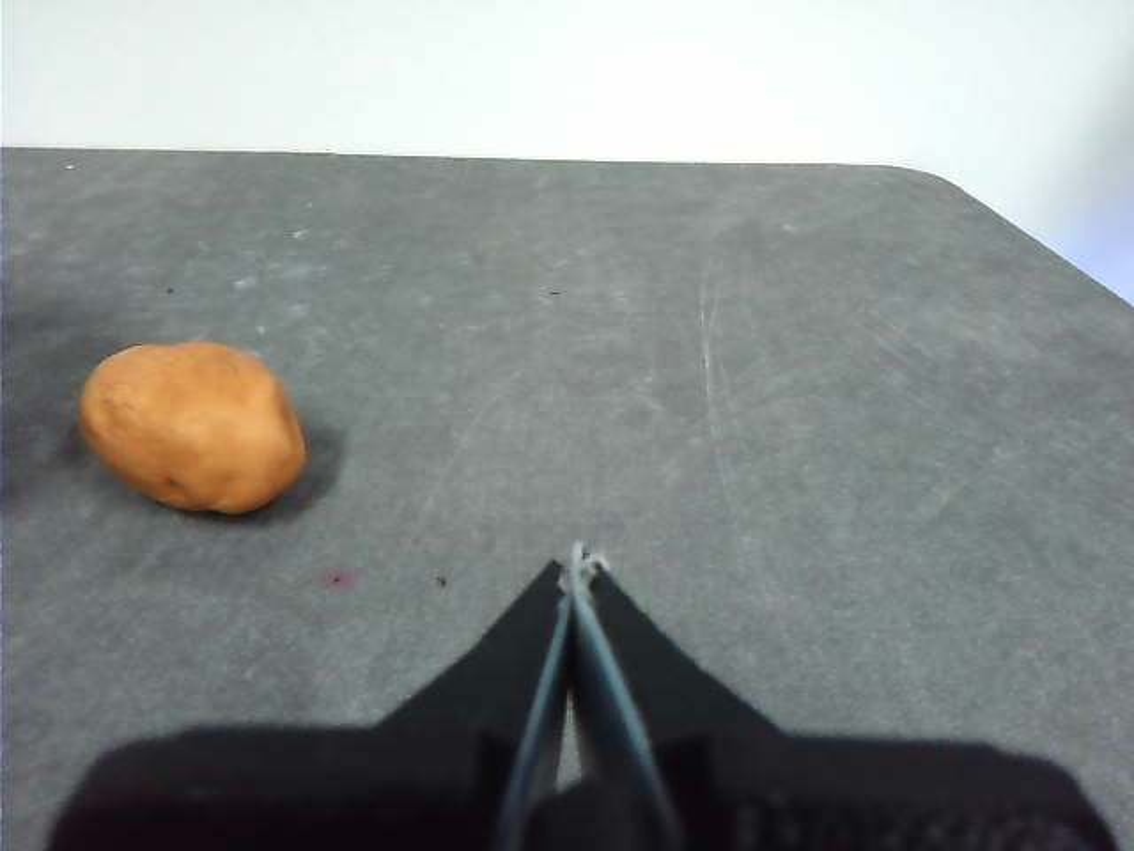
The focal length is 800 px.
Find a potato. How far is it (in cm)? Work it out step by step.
Position in the image: (192, 428)
Opposite edges: (193, 341), (193, 509)
Size in the image = 509 - 341 = 168 px
Real size ≈ 6.4 cm
Depth = focal length × real size / size in the image = 800 × 6.4 / 168 = 30.5 cm
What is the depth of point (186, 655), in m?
0.257
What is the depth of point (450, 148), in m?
0.709
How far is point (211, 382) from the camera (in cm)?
29.2
